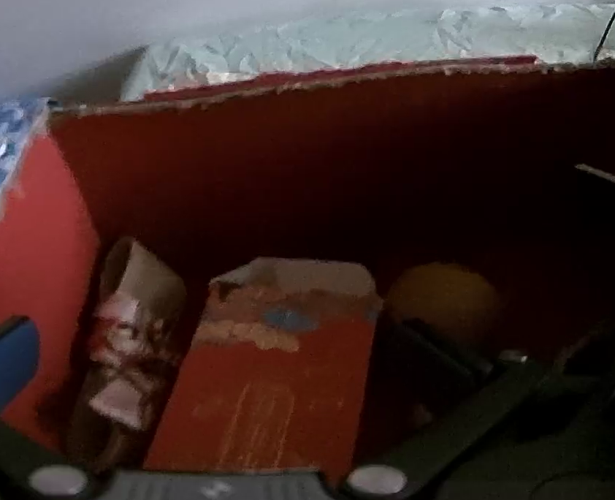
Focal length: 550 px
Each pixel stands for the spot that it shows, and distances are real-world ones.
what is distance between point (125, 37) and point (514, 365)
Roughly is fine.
It comes to 59 cm.
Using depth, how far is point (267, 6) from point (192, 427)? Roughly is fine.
Around 48 cm.
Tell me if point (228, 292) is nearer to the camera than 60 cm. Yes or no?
Yes
